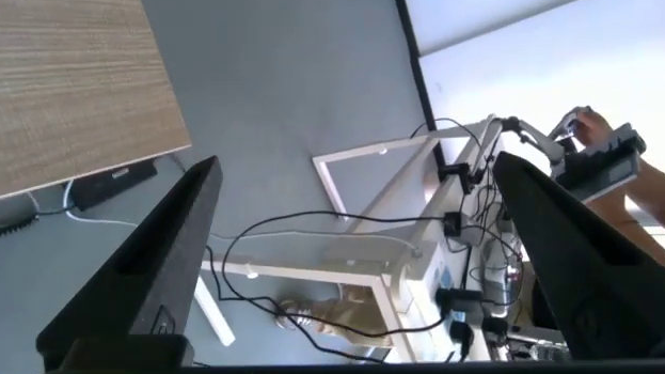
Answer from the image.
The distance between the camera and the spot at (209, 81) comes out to 4.0 ft.
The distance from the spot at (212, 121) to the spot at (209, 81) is 0.5 ft.
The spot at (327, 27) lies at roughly 5.9 ft from the camera.
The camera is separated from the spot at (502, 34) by 7.7 ft.
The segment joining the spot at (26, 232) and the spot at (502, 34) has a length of 8.8 ft.
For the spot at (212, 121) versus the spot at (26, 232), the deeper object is the spot at (212, 121).
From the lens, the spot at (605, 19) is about 6.8 ft away.
